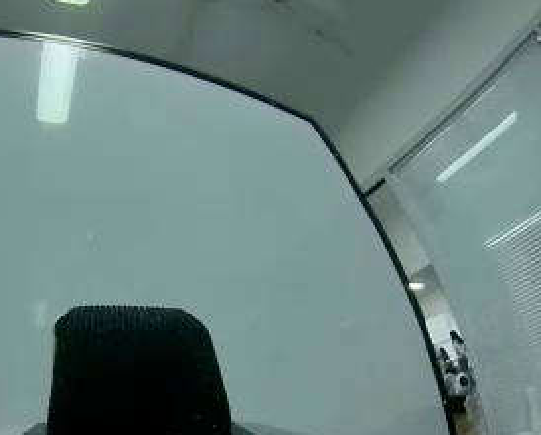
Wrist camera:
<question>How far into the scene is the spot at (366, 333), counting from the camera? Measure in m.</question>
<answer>0.28 meters.</answer>
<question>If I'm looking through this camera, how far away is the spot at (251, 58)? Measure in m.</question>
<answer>2.39 meters.</answer>
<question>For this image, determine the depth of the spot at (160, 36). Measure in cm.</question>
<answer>196 centimeters.</answer>
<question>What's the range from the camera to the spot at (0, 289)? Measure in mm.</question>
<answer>98 millimeters.</answer>
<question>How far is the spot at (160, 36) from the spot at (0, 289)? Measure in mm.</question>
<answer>2366 millimeters.</answer>
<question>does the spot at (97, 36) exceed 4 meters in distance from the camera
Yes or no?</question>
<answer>No.</answer>
